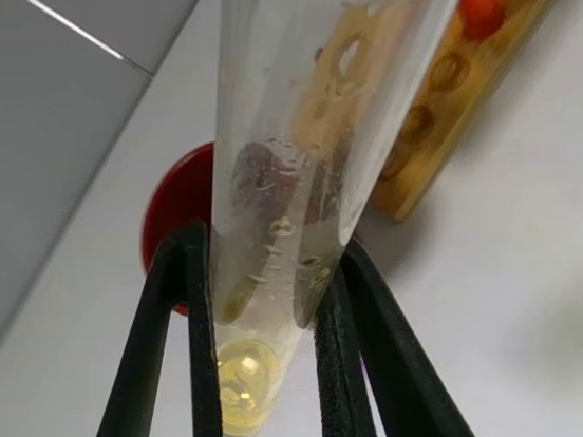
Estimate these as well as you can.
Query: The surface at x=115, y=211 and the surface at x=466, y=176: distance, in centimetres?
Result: 23.7
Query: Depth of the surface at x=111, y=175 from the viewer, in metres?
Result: 0.478
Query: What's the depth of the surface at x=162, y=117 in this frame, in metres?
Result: 0.468
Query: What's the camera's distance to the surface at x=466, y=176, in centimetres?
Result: 35.3
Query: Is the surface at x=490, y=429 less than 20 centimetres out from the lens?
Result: nope
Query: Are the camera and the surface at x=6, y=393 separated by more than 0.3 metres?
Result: yep
